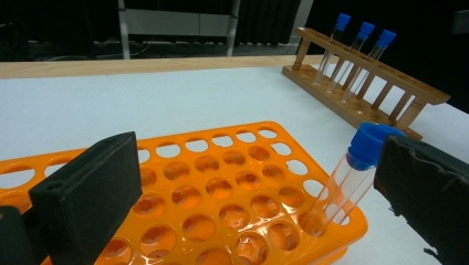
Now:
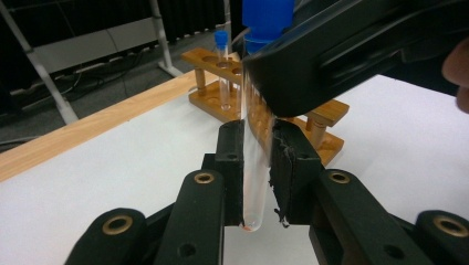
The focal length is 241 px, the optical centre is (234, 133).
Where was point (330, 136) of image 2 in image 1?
[409, 130]
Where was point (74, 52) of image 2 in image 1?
[155, 23]
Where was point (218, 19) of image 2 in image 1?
[283, 39]
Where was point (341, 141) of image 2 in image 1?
[419, 136]
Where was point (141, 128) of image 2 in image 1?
[240, 76]
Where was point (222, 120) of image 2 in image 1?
[310, 93]
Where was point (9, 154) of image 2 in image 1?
[129, 61]
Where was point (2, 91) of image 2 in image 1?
[89, 35]
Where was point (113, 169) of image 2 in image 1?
[218, 94]
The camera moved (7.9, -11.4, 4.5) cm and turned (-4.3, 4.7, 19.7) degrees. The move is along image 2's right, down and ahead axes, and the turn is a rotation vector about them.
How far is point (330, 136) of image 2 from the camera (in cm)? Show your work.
In image 1: (409, 130)
Lens distortion: small
With the camera's turn undone = (409, 130) rotated by (4.3, -4.7, -19.7) degrees = (369, 60)
Parallax in y = 60 - 136 = -76 px
Pixels from centre = 60 - 133 = -73 px
Depth = (focal length * move down - pixels from centre * move ahead) / parallax = (241 * (-11.4) - (-73) * 4.5) / (-76) = (-2747.4 - (-328.5)) / (-76) = -2418.9 / (-76) = 31.8 cm
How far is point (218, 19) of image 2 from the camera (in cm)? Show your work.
In image 1: (283, 39)
Lens distortion: small
With the camera's turn undone = (283, 39) rotated by (4.3, -4.7, -19.7) degrees = (226, 11)
Parallax in x = 226 - 218 = 8 px, too small to triangulate
Depth by eye: about 256.3 cm
